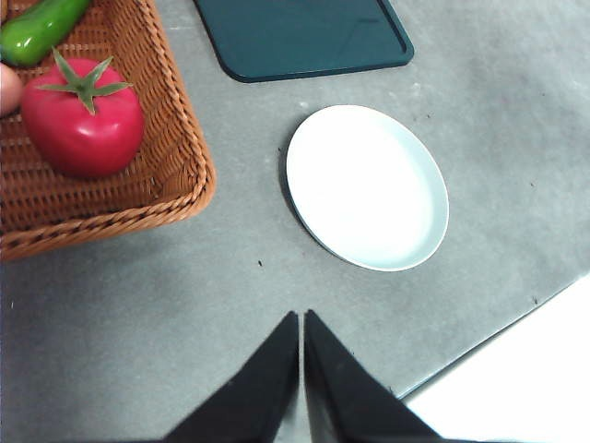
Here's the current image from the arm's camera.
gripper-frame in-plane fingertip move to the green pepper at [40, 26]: left by 8.2 in, then up by 3.9 in
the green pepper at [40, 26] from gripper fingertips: 13.6 in
